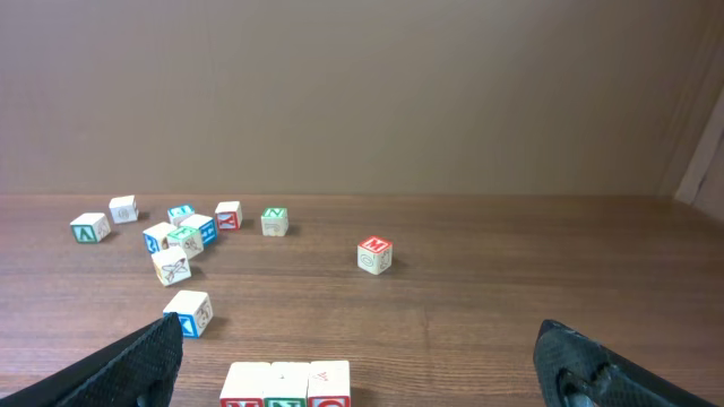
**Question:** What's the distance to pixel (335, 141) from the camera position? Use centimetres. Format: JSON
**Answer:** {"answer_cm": 60.1}

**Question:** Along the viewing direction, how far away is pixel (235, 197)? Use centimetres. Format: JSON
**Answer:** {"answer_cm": 62.8}

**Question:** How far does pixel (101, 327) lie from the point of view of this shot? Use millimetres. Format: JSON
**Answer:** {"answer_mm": 351}

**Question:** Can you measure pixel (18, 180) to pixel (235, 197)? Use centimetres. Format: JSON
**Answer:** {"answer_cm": 38.2}

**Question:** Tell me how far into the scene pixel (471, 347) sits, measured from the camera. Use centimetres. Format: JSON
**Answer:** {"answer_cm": 33.0}

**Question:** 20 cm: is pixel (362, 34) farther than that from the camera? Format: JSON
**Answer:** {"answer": true}

